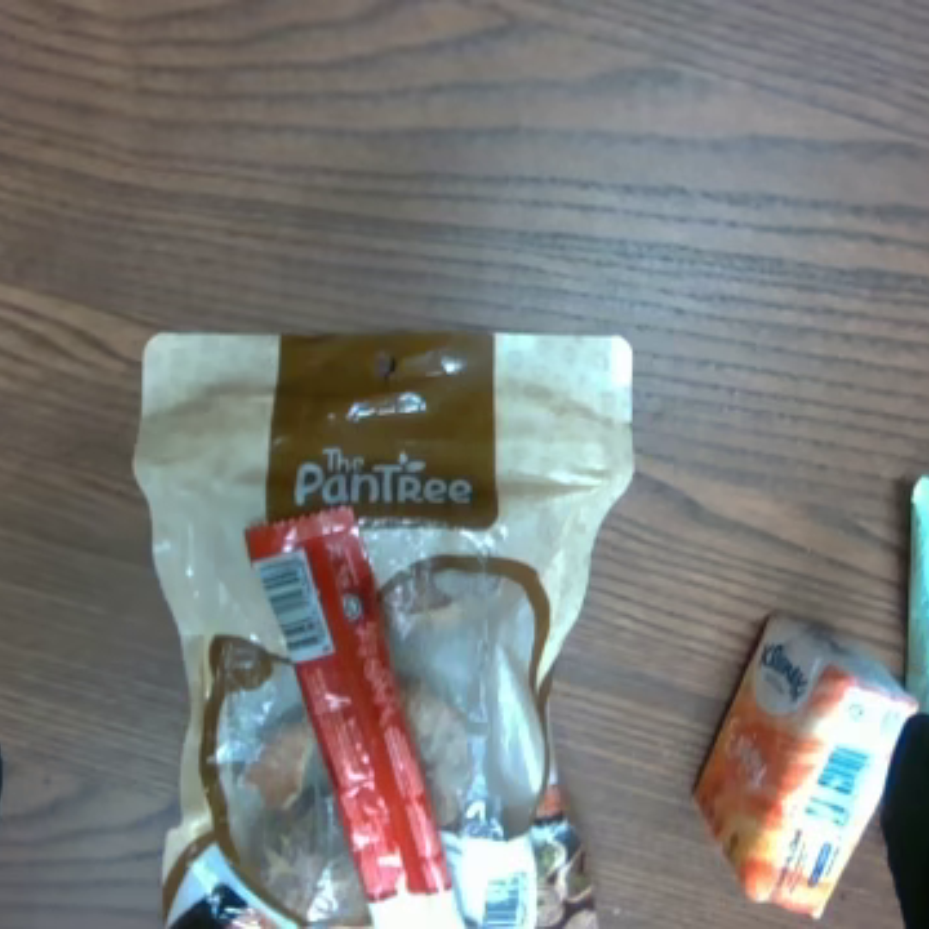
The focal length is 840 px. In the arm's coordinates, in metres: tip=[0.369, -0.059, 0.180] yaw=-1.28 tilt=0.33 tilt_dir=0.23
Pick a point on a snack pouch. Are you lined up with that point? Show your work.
Snack pouch: pixel (372, 424)
Where the gripper would land: (415, 509)
Error right in the picture ≈ -0.013 m
Error up in the picture ≈ 0.025 m
Picture right, in the arm's axes = (cos(yaw), sin(yaw)) = (cos(-1.28), sin(-1.28)) = (0.287, -0.958)
Picture up, in the arm's axes = (-sin(yaw), cos(yaw)) = (0.958, 0.287)
Move = error right × picture right + error up × picture up = -0.013 × (0.287, -0.958) + 0.025 × (0.958, 0.287) = (0.020, 0.020) m
Target = tip + move = (0.369, -0.059) + (0.020, 0.020) = (0.389, -0.039) m
Distance to move = √(0.020² + 0.020²) = 0.028 m
Lined up (within 0.02 m)? 0.028 ≥ 0.02, so no
